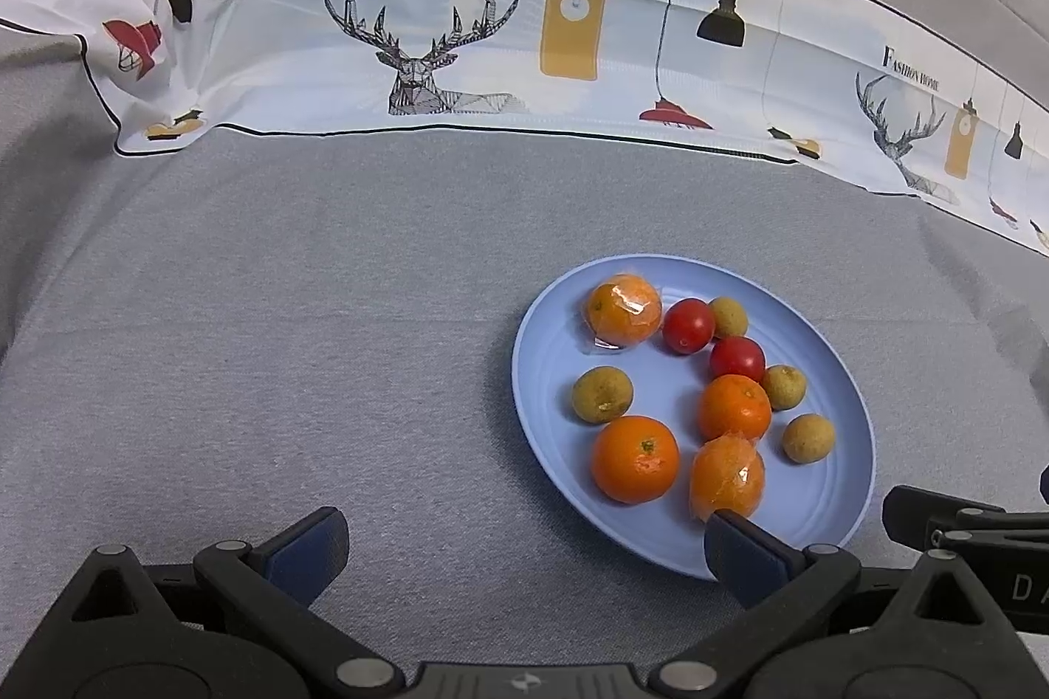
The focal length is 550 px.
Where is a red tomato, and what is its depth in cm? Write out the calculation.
Pixel: (690, 325)
Edge pixels: (677, 303), (700, 349)
Size in the image = √((700 − 677)² + (349 − 303)²) = 51 px
Physical size ≈ 2.8 cm
Distance from the camera = focal length × physical size ÷ size in the image = 550 × 2.8 ÷ 51 = 30.2 cm
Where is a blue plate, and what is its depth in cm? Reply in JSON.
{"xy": [817, 501], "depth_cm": 25.3}
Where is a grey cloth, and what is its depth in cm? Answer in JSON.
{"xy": [247, 331], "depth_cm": 26.5}
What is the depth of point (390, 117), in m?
0.42
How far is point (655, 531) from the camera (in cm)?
23.3
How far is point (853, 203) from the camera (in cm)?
46.4
